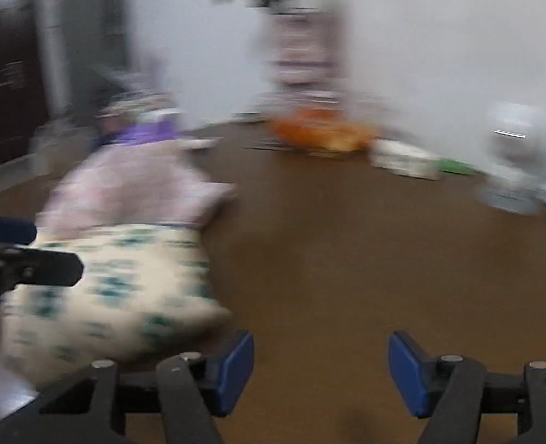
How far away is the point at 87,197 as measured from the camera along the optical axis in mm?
349

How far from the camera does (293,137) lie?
65.0cm

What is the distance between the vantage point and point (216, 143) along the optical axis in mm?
742

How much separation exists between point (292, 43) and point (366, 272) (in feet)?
1.819

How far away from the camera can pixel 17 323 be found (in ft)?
0.792

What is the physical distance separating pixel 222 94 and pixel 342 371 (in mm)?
1261

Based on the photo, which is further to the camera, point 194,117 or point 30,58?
point 30,58

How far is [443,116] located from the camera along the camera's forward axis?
0.588m

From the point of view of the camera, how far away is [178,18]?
1.586 metres

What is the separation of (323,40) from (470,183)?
17.24 inches

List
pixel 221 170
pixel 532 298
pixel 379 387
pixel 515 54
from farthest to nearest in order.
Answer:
pixel 221 170
pixel 515 54
pixel 532 298
pixel 379 387

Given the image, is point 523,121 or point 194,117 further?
point 194,117

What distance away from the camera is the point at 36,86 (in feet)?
10.905

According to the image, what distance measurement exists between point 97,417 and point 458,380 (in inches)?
2.99

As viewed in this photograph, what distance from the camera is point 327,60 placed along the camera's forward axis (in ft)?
2.523

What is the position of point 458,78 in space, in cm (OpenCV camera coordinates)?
(27.7, -22.5, 54.0)

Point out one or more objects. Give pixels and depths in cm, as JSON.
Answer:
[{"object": "table", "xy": [377, 264], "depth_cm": 35.0}]

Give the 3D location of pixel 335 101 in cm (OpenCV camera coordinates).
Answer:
(11.3, -22.5, 72.1)
